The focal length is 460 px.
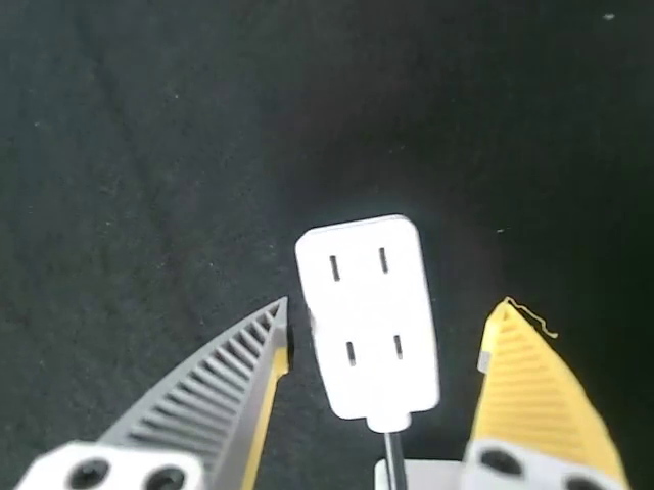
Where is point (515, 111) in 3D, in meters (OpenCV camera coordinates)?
(0.054, -0.035, 0.127)

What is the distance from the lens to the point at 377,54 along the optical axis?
0.126 meters

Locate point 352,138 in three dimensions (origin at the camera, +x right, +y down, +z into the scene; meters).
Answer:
(0.010, -0.029, 0.133)

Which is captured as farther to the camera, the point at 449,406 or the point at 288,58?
the point at 449,406

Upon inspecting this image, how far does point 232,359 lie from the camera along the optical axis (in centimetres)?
10.0

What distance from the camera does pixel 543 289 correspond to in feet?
0.455

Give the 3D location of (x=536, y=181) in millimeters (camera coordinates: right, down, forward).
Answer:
(62, -16, 132)

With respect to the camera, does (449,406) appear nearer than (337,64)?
No

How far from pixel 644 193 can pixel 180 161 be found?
0.133m

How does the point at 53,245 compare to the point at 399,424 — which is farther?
the point at 53,245

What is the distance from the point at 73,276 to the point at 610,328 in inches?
6.53

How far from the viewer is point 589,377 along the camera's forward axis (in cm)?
14.5

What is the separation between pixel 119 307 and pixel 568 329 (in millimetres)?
140

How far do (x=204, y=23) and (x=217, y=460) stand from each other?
4.23 inches

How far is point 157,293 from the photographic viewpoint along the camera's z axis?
0.485 feet

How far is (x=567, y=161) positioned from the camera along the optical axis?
0.426 feet

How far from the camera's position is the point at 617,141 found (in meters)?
0.128

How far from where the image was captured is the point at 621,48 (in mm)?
122

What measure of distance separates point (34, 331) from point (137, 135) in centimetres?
7.5

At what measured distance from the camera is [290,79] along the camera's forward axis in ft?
0.426

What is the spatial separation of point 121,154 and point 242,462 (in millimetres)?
94
